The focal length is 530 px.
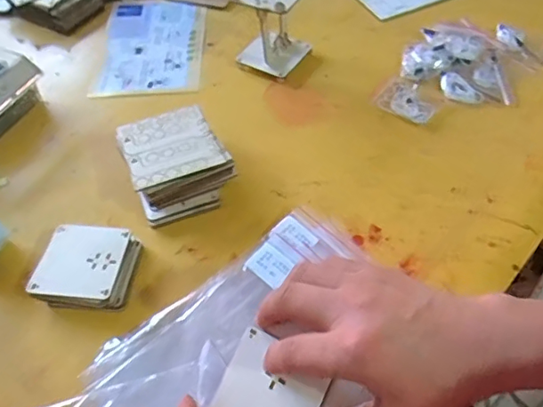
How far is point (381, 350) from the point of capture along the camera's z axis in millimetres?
294

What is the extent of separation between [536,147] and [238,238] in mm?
336

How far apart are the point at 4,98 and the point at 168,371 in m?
0.364

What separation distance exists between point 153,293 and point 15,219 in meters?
0.182

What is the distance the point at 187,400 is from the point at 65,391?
0.433 ft

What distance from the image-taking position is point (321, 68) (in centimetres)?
67.7

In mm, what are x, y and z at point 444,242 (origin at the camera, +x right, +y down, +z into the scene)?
(161, 36, 496)

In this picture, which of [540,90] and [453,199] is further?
[540,90]

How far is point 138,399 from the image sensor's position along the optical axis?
0.420 m

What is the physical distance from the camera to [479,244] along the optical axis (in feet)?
1.613

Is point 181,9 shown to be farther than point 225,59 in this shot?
Yes

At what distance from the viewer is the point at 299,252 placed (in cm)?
49.1

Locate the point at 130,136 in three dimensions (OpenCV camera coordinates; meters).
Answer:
(-0.144, -0.069, 0.546)

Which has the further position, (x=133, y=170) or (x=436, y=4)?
(x=436, y=4)

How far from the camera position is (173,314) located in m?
0.466

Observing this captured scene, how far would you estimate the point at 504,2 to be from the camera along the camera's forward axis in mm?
765

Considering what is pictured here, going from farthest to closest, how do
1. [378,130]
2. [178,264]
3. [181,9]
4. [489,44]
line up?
[181,9], [489,44], [378,130], [178,264]

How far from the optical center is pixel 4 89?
0.601m

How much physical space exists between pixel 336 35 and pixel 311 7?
0.212 feet

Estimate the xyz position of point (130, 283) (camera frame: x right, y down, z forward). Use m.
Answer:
(-0.128, 0.073, 0.486)

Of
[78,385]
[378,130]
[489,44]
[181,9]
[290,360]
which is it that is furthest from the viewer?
[181,9]

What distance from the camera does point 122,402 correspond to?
41.9 cm

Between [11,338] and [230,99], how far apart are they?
35.2 cm
